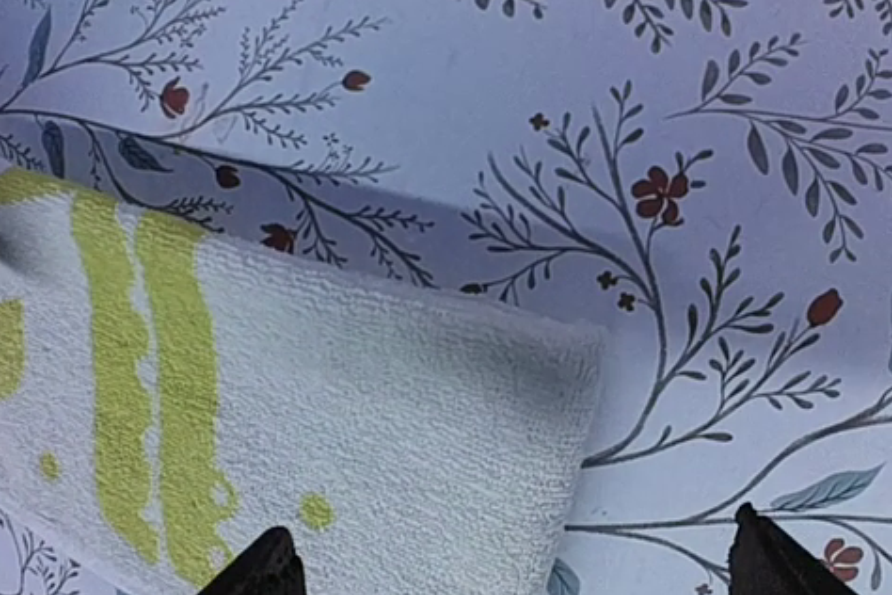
Question: left or right of the jaws: the towel near [174, 386]
Answer: Going by the photo, left.

Question: How far must you still advance to be level with the towel near [174, 386] (cm)?
Answer: Still 5.8 cm.

